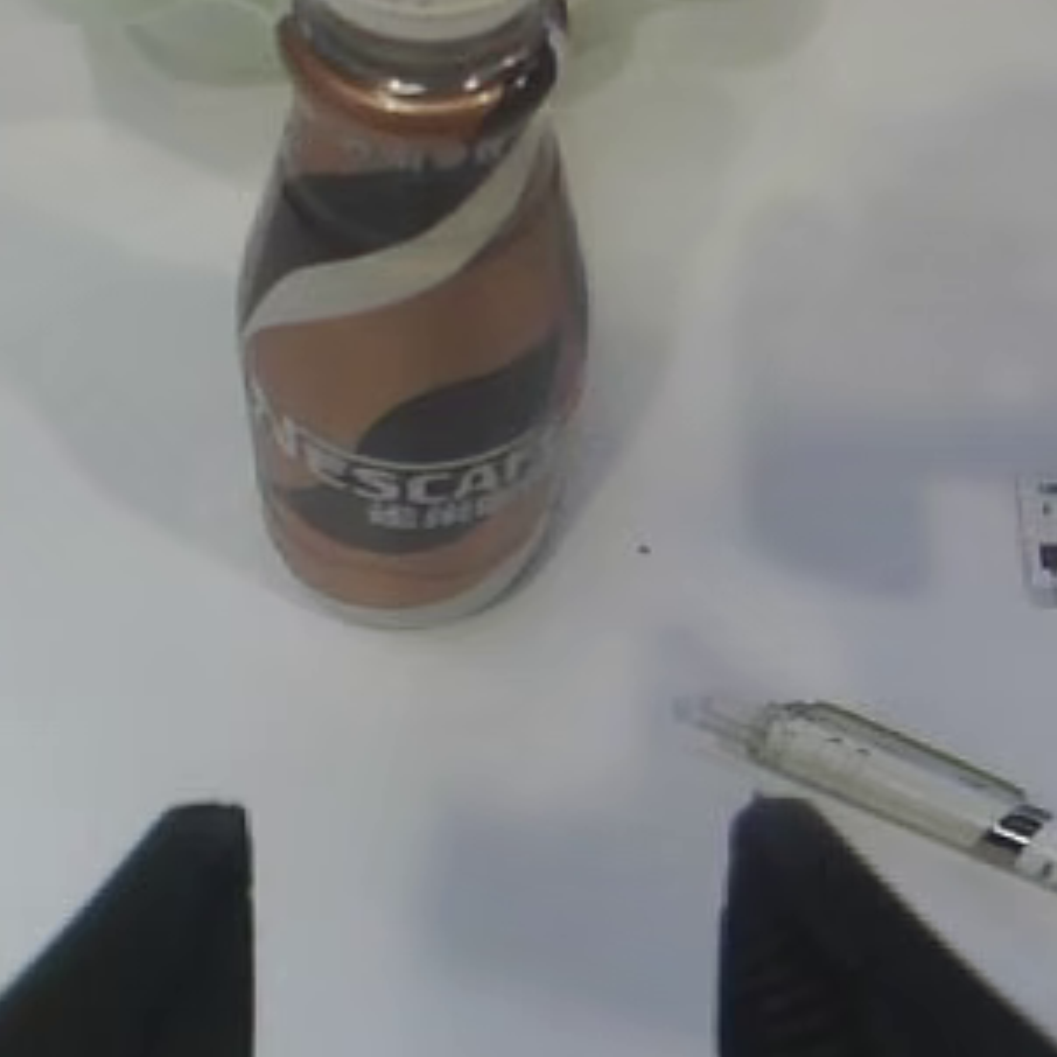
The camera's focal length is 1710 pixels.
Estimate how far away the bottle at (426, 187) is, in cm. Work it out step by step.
Physical size: about 4.1 cm
Endpoints: (271, 187), (565, 187)
Size in the image = 565 - 271 = 294 px
Depth = focal length * physical size / size in the image = 1710 * 4.1 / 294 = 23.8 cm
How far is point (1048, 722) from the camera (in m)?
0.323
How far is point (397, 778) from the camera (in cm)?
31.3
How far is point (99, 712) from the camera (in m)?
0.318
